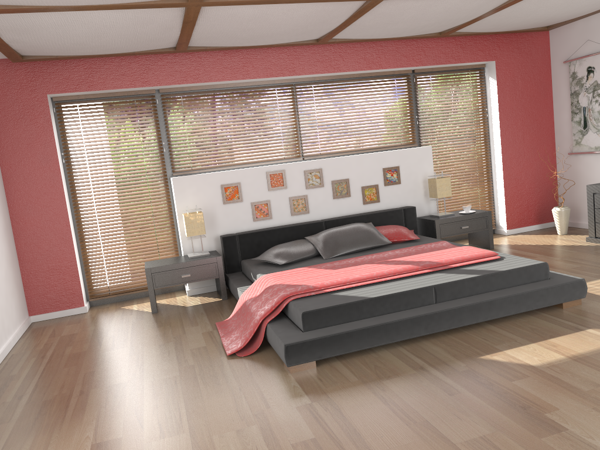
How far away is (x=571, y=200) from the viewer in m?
6.39

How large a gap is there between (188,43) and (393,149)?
266cm

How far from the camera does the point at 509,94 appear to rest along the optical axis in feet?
20.5

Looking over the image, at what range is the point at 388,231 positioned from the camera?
5120 millimetres

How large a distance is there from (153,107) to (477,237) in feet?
12.5

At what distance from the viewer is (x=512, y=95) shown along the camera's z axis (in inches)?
247

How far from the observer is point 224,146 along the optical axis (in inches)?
219

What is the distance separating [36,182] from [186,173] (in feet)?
4.58

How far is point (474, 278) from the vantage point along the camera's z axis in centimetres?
352

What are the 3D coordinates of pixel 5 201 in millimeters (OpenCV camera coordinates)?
(-2701, -218, 4767)

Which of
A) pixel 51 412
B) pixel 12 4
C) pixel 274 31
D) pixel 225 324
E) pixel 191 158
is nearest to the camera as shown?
pixel 51 412

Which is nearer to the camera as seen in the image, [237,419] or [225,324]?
[237,419]

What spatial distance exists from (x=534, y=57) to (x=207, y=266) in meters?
4.65

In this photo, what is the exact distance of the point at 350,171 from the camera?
18.5 ft

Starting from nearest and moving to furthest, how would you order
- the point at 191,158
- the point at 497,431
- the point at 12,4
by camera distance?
the point at 497,431
the point at 12,4
the point at 191,158

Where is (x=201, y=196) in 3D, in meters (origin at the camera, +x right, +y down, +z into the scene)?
(-0.99, -0.29, 5.22)

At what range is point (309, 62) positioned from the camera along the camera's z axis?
5.51m

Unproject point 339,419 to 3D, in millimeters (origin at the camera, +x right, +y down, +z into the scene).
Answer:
(188, 923, 2469)

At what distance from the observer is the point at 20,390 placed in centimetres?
330

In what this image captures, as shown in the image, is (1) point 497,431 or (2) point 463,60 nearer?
(1) point 497,431

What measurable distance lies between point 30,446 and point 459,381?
218cm

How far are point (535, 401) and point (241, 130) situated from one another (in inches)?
158

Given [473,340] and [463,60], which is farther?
[463,60]
